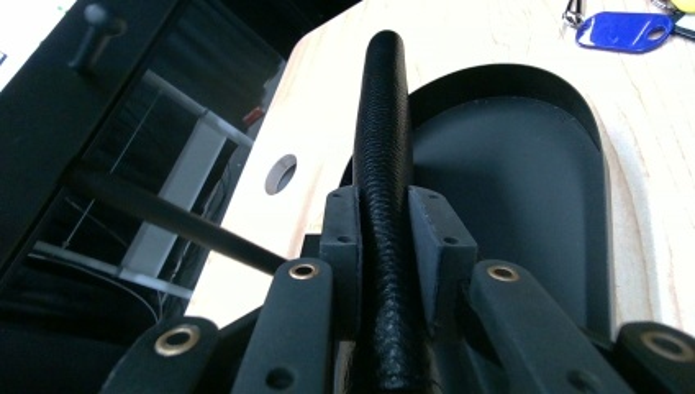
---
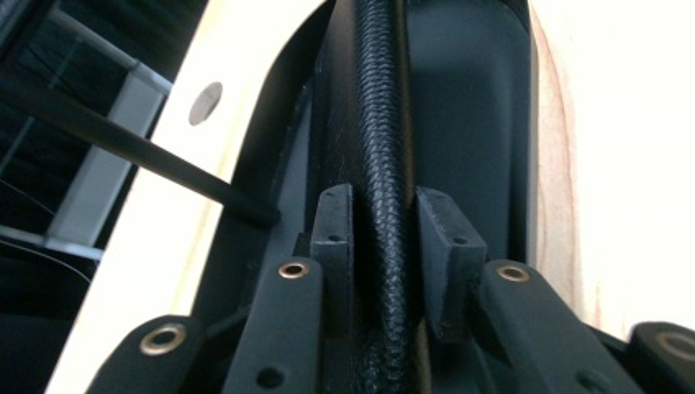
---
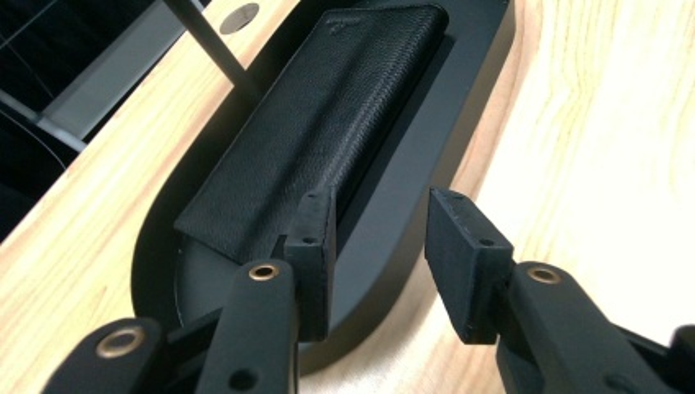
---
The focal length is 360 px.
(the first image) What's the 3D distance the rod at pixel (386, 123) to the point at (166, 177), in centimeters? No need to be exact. Around 165 centimeters
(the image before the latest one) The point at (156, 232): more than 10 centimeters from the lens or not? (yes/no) Yes
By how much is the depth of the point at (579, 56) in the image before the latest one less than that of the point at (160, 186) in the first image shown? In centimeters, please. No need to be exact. 144 centimeters
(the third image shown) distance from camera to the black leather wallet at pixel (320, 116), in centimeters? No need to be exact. Around 20 centimeters
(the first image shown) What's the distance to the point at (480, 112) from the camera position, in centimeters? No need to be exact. Around 24 centimeters
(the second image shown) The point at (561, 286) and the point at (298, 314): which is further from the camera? The point at (561, 286)
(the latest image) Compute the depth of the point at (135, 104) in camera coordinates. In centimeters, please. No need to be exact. Around 36 centimeters
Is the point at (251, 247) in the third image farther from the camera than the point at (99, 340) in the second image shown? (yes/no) No
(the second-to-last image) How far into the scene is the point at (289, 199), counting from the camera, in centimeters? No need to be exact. Around 22 centimeters
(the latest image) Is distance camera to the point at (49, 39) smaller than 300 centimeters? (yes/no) Yes
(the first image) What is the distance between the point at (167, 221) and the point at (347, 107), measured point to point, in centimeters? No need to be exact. Around 24 centimeters
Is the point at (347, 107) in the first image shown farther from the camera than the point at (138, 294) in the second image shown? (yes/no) Yes
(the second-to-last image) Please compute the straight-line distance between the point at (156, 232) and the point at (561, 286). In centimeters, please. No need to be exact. Around 29 centimeters
